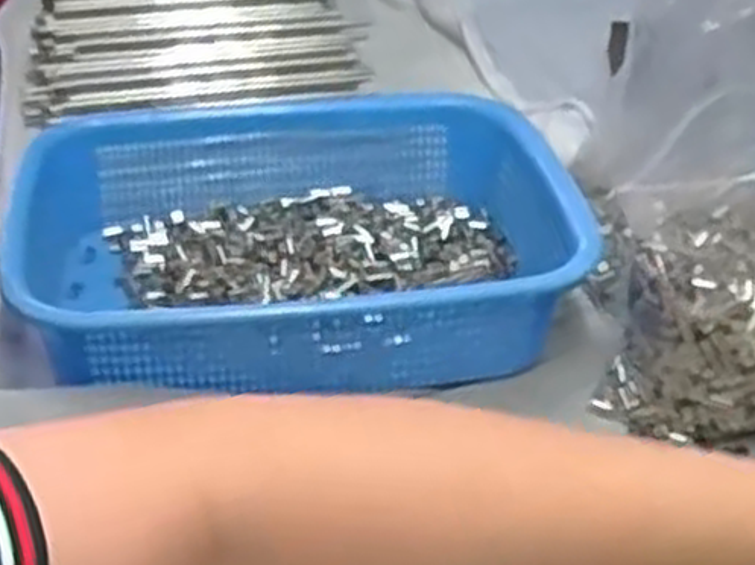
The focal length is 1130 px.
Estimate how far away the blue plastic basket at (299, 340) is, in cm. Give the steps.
Endpoints: (0, 246), (602, 246)
True size ≈ 33.1 cm
Size in pixels = 602 - 0 = 602 px
Distance = focal length * true size / size in pixels = 1130 * 33.1 / 602 = 62.1 cm
